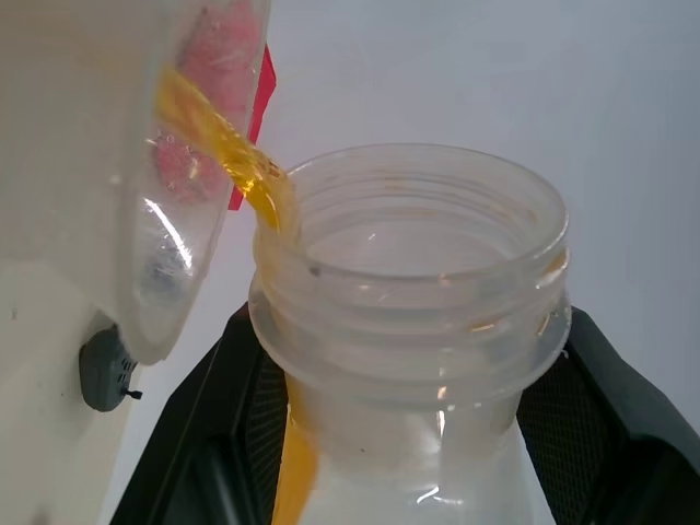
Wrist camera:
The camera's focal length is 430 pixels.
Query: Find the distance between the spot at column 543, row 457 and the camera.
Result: The depth is 7.5cm.
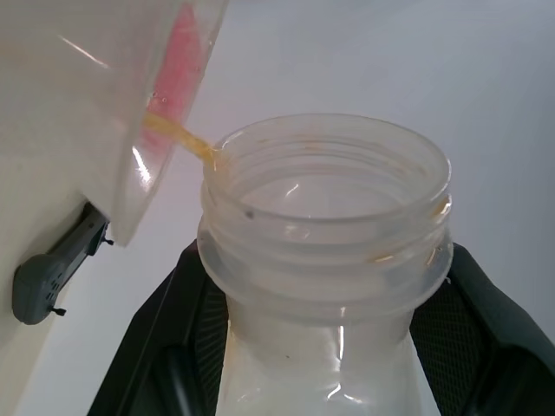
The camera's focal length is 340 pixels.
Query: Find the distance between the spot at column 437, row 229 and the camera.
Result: The depth is 7.3cm.
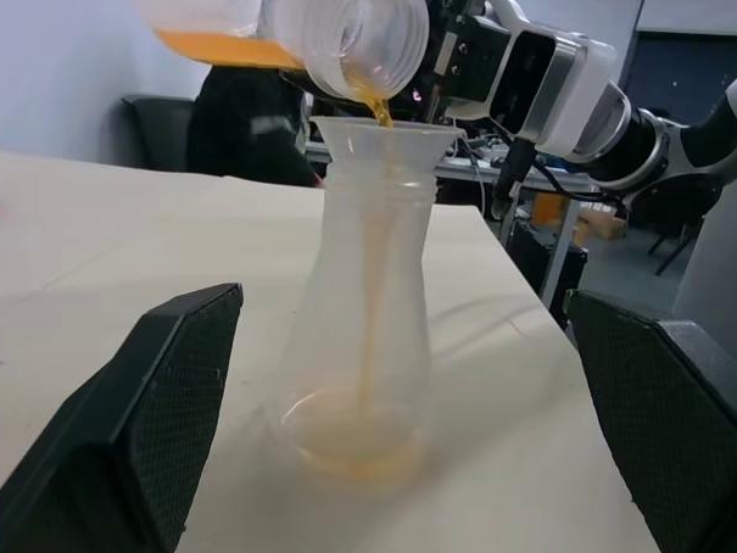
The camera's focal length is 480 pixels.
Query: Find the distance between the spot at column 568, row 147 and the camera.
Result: The depth is 27.5cm.
